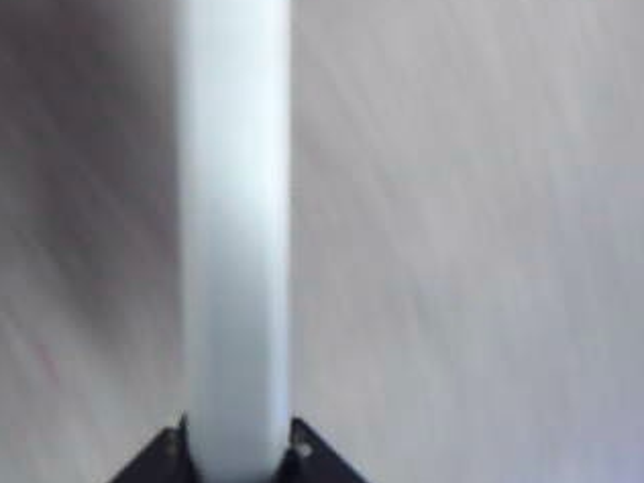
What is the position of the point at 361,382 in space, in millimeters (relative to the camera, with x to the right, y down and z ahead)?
(11, 40, 261)

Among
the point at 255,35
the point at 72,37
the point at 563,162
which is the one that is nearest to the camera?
the point at 255,35

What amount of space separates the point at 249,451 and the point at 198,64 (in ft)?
0.152

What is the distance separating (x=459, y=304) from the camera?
27.0cm

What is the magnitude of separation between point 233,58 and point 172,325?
0.157 m

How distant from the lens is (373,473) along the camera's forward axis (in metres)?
0.257

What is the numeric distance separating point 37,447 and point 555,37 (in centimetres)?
19.2

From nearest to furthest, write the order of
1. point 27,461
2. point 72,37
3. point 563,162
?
point 27,461
point 72,37
point 563,162

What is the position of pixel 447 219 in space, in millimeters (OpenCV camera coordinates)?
(36, -6, 273)

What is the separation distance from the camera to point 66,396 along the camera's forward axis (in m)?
0.245

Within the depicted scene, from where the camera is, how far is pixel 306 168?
0.267 metres

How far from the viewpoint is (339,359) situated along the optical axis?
26.1 cm

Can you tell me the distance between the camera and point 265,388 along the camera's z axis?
110 mm

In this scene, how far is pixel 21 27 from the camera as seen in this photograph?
259 mm

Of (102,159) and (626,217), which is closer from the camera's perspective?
(102,159)

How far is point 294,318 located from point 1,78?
107 mm

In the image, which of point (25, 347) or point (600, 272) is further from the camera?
point (600, 272)

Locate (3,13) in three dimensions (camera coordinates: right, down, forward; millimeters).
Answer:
(-91, -65, 259)

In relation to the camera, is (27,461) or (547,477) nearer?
(27,461)

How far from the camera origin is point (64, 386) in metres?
0.245

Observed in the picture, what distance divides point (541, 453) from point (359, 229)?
8.1cm

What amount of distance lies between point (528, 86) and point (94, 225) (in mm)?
134

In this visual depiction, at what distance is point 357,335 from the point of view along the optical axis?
263 millimetres
